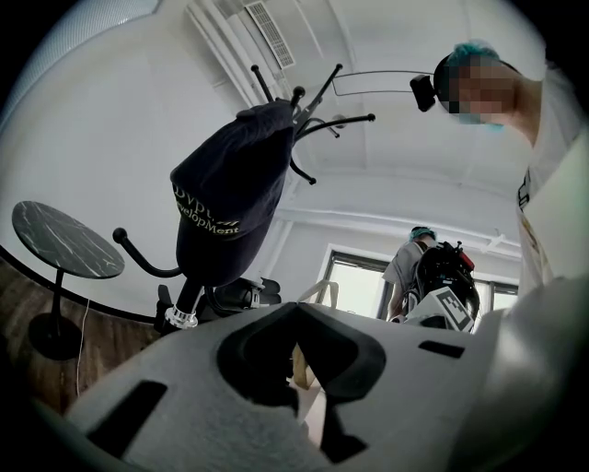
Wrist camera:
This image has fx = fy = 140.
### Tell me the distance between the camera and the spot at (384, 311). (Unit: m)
1.51

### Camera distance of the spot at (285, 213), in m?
2.01

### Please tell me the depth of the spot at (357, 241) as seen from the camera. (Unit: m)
1.86

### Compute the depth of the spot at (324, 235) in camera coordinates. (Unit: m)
2.03

